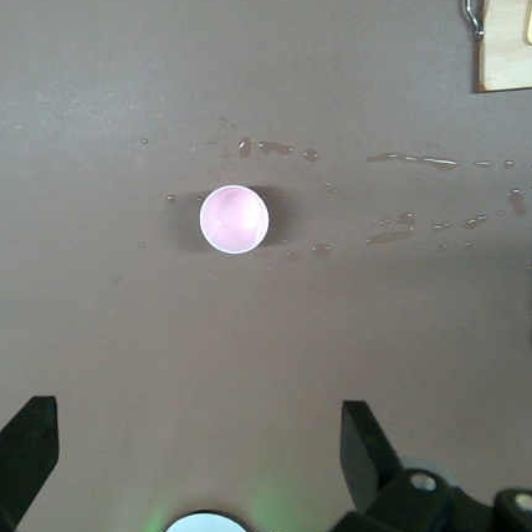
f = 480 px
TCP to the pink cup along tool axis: 40 cm
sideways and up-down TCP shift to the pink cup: 1 cm to the right, then 6 cm up
